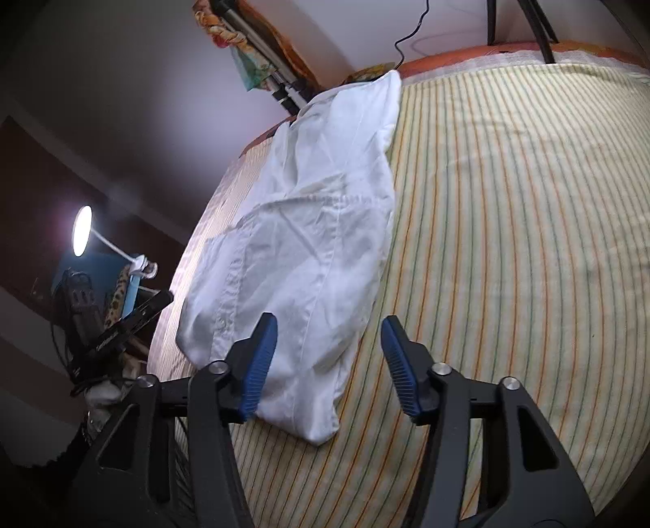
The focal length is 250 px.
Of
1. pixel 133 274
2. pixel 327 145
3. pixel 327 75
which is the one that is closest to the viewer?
pixel 327 145

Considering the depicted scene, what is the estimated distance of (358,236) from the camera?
175 mm

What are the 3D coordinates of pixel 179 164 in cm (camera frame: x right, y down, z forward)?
(-55.7, -35.9, 79.4)

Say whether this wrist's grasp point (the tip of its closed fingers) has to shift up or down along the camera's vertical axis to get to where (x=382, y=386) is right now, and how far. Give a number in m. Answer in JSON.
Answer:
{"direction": "down", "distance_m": 0.034}

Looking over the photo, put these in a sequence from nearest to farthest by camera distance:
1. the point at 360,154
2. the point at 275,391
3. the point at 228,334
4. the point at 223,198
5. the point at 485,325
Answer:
1. the point at 485,325
2. the point at 275,391
3. the point at 228,334
4. the point at 360,154
5. the point at 223,198

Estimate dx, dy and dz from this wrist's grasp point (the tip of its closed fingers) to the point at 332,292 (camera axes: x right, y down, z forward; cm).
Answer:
(0.3, -1.4, 3.2)

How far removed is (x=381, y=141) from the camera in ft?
0.687

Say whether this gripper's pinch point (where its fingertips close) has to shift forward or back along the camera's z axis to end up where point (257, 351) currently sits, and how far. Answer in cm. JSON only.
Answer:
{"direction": "back", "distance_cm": 4.4}

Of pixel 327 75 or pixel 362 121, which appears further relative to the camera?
pixel 327 75

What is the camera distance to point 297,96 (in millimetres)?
411

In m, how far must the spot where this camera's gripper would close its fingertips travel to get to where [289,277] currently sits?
0.062

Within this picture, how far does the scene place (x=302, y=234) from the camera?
7.53 inches

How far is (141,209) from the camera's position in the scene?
1.338 metres

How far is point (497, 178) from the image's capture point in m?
0.134

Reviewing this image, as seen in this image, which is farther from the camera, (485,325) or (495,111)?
(495,111)

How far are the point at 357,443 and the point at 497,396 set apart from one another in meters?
0.089

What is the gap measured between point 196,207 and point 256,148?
0.835 metres

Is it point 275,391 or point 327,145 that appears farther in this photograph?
point 327,145

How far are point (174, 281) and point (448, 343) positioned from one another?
525mm

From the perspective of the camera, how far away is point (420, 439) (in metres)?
0.094

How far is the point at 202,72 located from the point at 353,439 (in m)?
0.676

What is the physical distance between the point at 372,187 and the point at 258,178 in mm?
250

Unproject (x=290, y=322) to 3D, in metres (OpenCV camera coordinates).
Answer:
(-0.023, 0.042, 0.158)

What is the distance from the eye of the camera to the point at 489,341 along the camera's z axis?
10.0 centimetres

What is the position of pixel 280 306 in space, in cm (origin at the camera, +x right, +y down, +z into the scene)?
(-3.1, 3.3, 16.9)

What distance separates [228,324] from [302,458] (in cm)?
11.5

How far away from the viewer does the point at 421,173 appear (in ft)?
0.589
